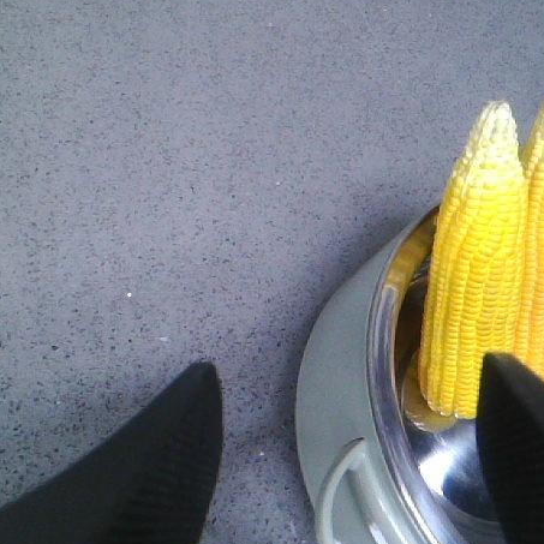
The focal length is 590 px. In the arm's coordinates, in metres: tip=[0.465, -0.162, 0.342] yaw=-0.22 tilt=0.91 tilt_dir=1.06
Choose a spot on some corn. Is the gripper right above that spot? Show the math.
Corn: pixel (476, 267)
Where the gripper would land: (174, 501)
Gap right in the picture ≈ 0.107 m
Gap up in the picture ≈ 0.094 m
Picture right, in the arm's axes = (cos(yaw), sin(yaw)) = (cos(-0.22), sin(-0.22)) = (0.976, -0.218)
Picture up, in the arm's axes = (-sin(yaw), cos(yaw)) = (0.218, 0.976)
Move = gap right × picture right + gap up × picture up = 0.107 × (0.976, -0.218) + 0.094 × (0.218, 0.976) = (0.125, 0.068) m
New position = tip + move = (0.465, -0.162) + (0.125, 0.068) = (0.590, -0.094) m
Length of the move = √(0.125² + 0.068²) = 0.142 m
Lined up (within 0.02 m)? 0.142 ≥ 0.02, so no
